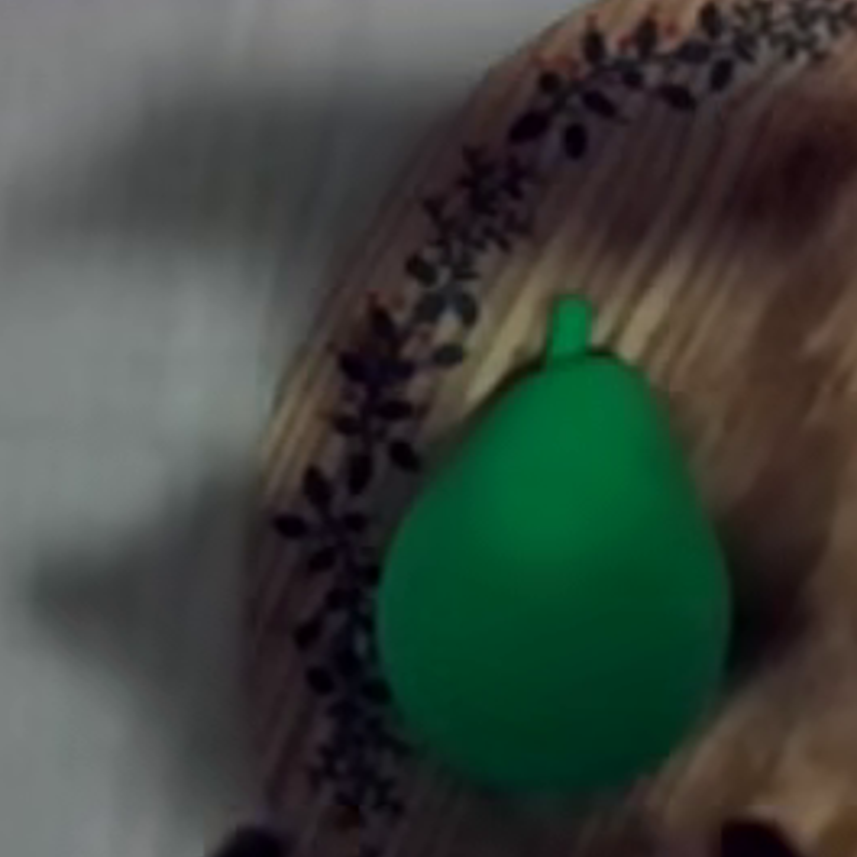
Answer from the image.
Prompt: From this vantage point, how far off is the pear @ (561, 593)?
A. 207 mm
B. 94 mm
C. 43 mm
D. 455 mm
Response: A

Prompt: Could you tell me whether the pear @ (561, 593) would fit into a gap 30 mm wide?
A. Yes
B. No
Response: B

